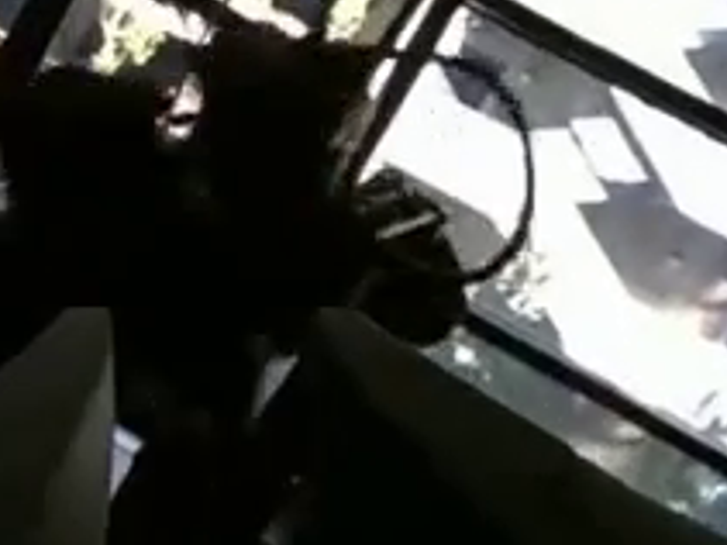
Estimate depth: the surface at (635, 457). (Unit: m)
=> 3.72
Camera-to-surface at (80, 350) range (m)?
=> 0.10
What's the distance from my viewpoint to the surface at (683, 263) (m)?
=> 3.59
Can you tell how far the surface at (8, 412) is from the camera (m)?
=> 0.08
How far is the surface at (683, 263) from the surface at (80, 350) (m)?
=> 3.62
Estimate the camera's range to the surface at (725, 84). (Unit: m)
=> 3.47
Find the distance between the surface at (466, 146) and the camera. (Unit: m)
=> 3.45
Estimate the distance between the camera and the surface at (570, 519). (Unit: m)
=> 0.07
